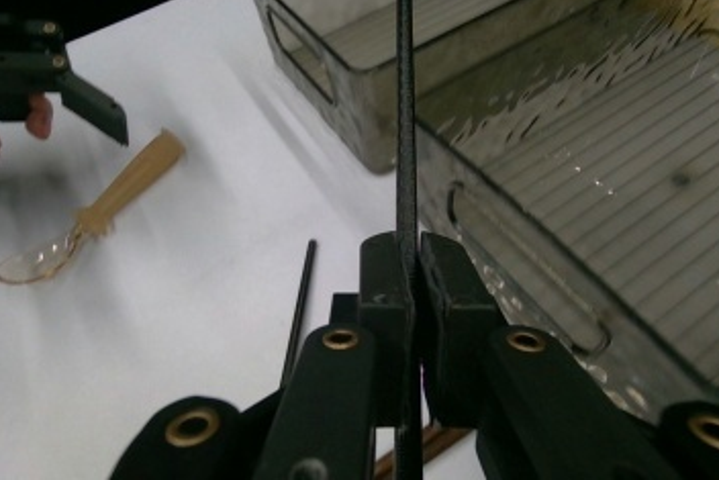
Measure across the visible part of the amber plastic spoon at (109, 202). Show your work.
Physical size ≈ 12.9 cm
Opposite edges: (12, 282), (180, 144)
Apparent size = √((180 − 12)² + (282 − 144)²) = 217 px
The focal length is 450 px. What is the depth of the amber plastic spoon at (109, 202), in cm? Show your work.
Distance = focal length × physical size ÷ apparent size = 450 × 12.9 ÷ 217 = 26.8 cm
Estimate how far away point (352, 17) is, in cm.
35.5
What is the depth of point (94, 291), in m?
0.254
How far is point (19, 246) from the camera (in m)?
0.279
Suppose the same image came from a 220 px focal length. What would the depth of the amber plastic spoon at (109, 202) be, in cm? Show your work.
Distance = focal length × physical size ÷ apparent size = 220 × 12.9 ÷ 217 = 13.1 cm
